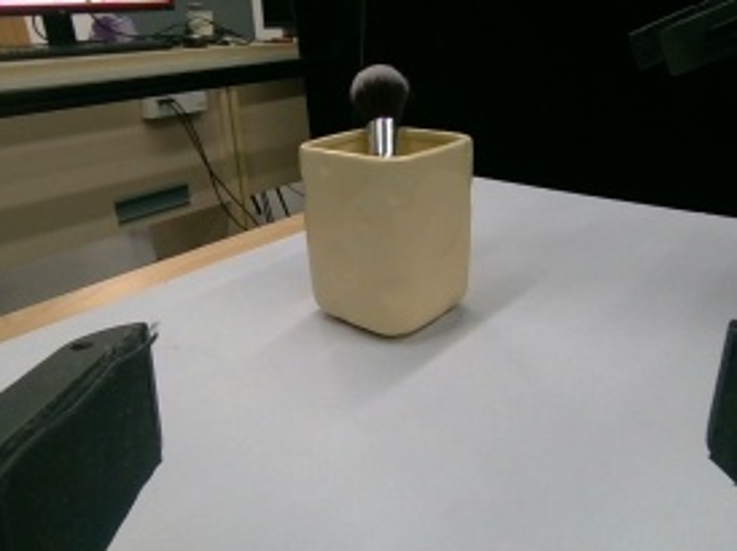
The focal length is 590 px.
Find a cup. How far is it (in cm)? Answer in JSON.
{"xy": [385, 229], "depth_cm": 31.9}
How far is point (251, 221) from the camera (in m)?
1.755
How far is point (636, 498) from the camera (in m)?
0.232
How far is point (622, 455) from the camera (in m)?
0.256
